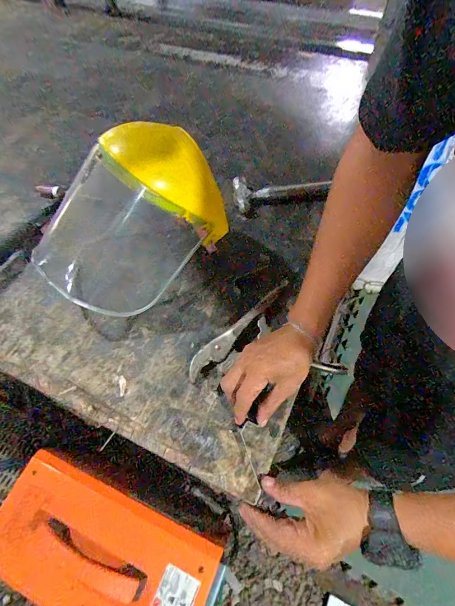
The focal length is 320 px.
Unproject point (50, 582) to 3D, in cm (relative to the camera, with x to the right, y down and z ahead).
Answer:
(-28.9, 45.8, 52.7)

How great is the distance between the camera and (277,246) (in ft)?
1.947

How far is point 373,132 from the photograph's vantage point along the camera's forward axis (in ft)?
1.063

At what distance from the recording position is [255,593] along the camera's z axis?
93.8cm

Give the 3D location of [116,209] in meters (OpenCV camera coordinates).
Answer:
(-0.164, -0.138, 0.476)

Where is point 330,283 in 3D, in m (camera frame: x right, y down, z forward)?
(0.130, -0.025, 0.406)

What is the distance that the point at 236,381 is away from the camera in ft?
1.308

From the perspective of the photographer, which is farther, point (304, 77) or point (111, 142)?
point (304, 77)

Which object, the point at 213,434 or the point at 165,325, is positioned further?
the point at 165,325

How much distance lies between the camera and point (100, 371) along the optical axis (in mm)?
469

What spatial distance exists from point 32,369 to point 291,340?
37.4 centimetres

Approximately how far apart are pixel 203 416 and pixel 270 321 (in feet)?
0.574

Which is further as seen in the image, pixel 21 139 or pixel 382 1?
pixel 382 1

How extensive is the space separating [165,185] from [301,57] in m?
0.920

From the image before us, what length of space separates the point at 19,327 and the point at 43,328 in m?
0.036

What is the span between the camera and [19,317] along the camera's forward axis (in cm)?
51.5

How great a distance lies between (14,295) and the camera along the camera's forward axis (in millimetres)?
537

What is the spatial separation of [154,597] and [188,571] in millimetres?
62

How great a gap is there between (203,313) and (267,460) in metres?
0.232

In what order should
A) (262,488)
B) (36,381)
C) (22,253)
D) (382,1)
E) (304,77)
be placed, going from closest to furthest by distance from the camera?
(262,488), (36,381), (22,253), (304,77), (382,1)

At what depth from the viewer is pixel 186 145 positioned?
0.422 meters

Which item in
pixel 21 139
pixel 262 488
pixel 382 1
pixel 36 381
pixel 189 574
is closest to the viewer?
pixel 262 488

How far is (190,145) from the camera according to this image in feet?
1.393
